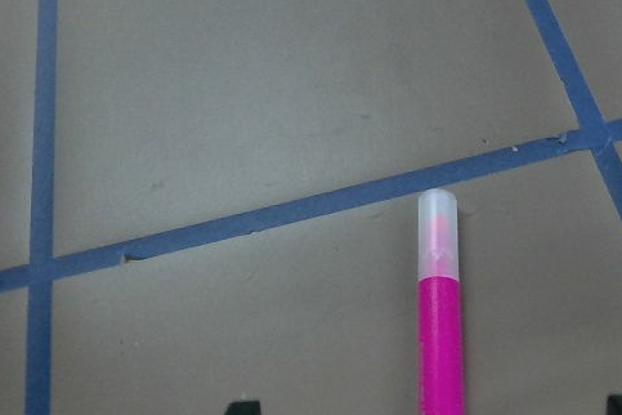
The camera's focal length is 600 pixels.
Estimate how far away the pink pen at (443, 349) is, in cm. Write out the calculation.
True size ≈ 1.5 cm
Opposite edges: (420, 349), (461, 349)
Size in the image = 461 - 420 = 41 px
Distance from the camera = focal length × true size / size in the image = 600 × 1.5 / 41 = 22.0 cm
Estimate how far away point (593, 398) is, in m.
0.210
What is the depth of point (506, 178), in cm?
24.8
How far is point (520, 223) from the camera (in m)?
0.240
